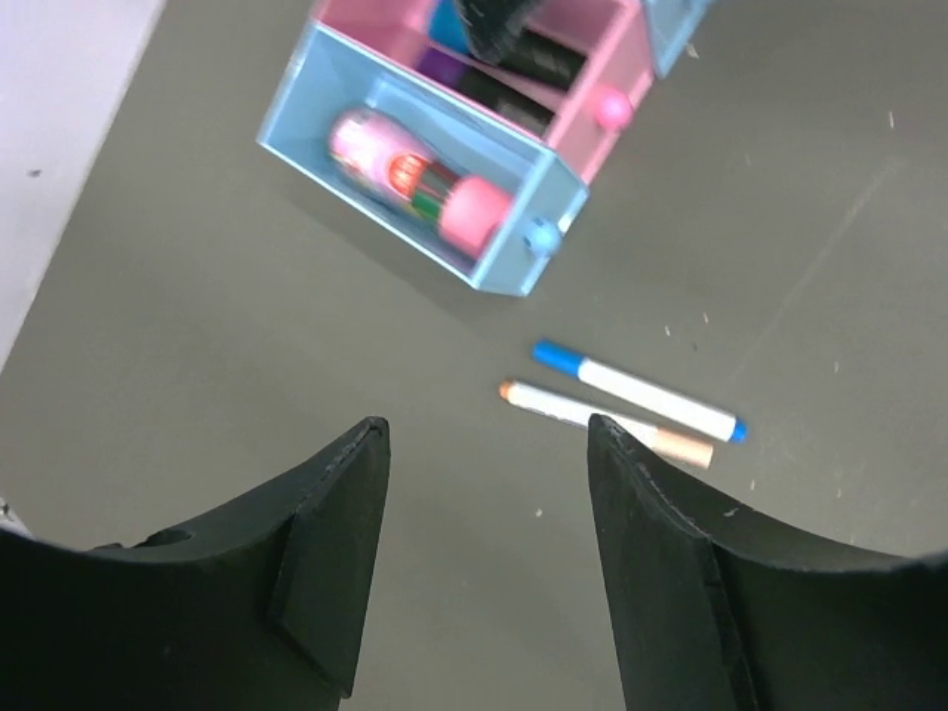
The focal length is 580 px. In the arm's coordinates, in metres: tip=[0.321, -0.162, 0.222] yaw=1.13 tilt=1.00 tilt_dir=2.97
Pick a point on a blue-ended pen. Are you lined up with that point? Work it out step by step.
Blue-ended pen: at (645, 393)
Where the gripper would land, going straight down: (621, 413)
Offset right in the picture ≈ 0.015 m
Offset up in the picture ≈ 0.011 m
Picture right, in the arm's axes = (cos(yaw), sin(yaw)) = (cos(1.13), sin(1.13)) = (0.427, 0.904)
Picture up, in the arm's axes = (-sin(yaw), cos(yaw)) = (-0.904, 0.427)
Move = offset right × picture right + offset up × picture up = 0.015 × (0.427, 0.904) + 0.011 × (-0.904, 0.427) = (-0.004, 0.018) m
New position = tip + move = (0.321, -0.162) + (-0.004, 0.018) = (0.317, -0.144) m
Length of the move = √((-0.004)² + 0.018²) = 0.018 m
Lined up (within 0.02 m)? 0.018 < 0.02, so yes
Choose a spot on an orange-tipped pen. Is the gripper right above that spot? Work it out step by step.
Orange-tipped pen: at (553, 403)
Where the gripper would land, going straight down: (621, 413)
Offset right in the picture ≈ -0.038 m
Offset up in the picture ≈ 0.005 m
Picture right, in the arm's axes = (cos(yaw), sin(yaw)) = (cos(1.13), sin(1.13)) = (0.427, 0.904)
Picture up, in the arm's axes = (-sin(yaw), cos(yaw)) = (-0.904, 0.427)
Move = offset right × picture right + offset up × picture up = -0.038 × (0.427, 0.904) + 0.005 × (-0.904, 0.427) = (-0.021, -0.032) m
New position = tip + move = (0.321, -0.162) + (-0.021, -0.032) = (0.300, -0.194) m
Length of the move = √((-0.021)² + (-0.032)²) = 0.038 m
Lined up (within 0.02 m)? 0.038 ≥ 0.02, so no
